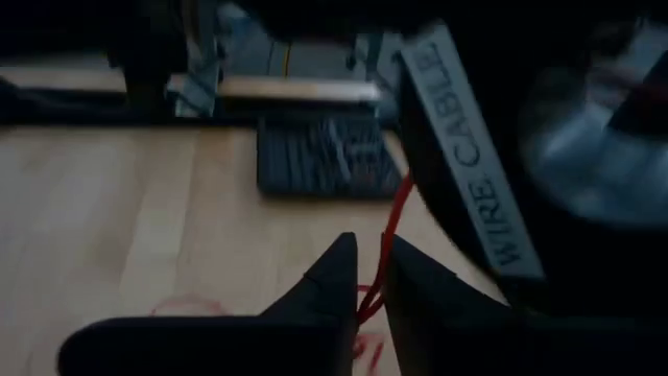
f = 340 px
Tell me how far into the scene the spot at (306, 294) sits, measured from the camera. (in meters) 0.066
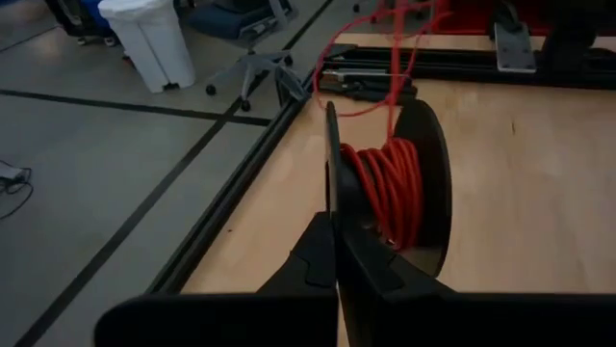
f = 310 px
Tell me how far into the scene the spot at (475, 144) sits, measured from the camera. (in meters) 0.394
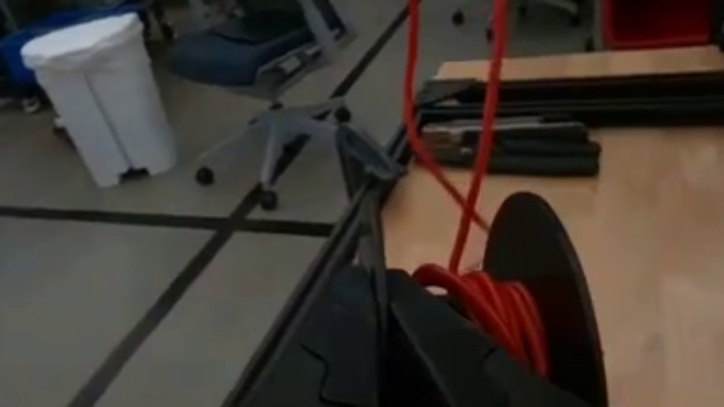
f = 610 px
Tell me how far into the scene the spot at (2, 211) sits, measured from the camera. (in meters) 2.471
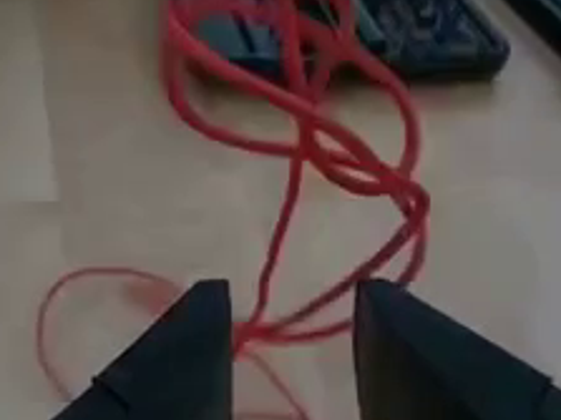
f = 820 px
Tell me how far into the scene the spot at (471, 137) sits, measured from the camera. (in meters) 0.425
